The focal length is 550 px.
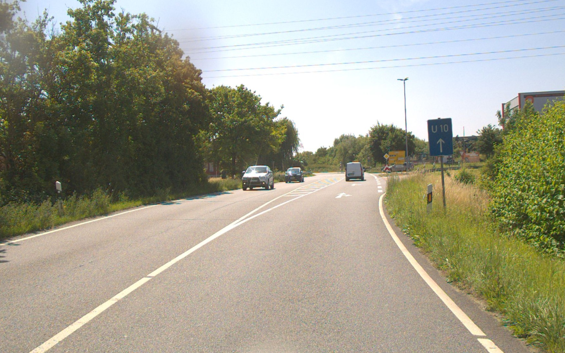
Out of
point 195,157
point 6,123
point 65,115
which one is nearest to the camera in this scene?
point 6,123

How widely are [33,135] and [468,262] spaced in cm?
1502

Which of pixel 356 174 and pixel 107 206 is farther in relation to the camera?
pixel 356 174

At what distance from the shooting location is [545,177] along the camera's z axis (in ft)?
30.8

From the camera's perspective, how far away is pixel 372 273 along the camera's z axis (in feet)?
25.6

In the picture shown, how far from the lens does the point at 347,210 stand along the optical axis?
17803 mm

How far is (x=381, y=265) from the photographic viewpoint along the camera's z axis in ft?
27.7

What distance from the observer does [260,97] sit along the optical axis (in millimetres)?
73132

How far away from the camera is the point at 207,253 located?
9465 mm

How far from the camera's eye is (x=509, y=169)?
13.1 metres

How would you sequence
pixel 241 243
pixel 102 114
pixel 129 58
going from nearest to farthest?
pixel 241 243 < pixel 102 114 < pixel 129 58

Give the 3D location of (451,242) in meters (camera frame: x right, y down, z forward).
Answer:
(2.74, 1.02, 8.91)

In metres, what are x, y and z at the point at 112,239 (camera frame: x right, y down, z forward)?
(-3.44, 1.21, 11.22)

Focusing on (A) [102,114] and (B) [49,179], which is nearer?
(B) [49,179]

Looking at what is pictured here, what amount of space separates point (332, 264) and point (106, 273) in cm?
331

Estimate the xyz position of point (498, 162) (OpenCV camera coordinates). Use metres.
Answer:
(5.99, -0.37, 15.22)

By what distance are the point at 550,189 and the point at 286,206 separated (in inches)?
463

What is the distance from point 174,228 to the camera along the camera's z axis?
508 inches

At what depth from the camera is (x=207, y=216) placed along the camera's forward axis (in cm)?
1579

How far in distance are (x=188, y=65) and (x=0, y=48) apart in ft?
52.3

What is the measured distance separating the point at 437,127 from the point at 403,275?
7288 mm

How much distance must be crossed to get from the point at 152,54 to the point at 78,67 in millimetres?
11347

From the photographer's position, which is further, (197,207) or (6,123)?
(197,207)
